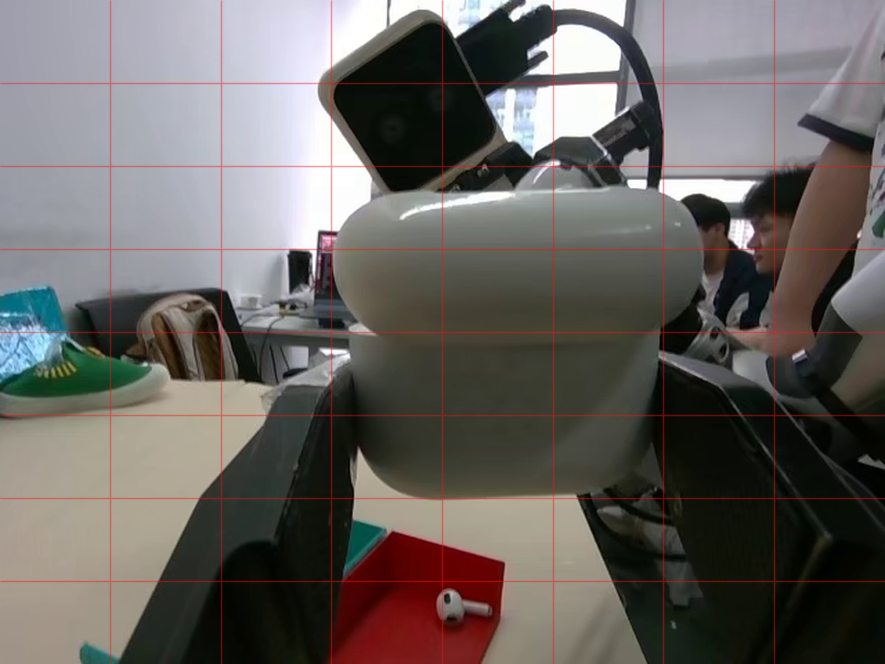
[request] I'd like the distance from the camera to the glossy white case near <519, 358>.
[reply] 3.4 inches.
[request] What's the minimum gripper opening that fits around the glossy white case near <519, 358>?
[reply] 2.0 inches.
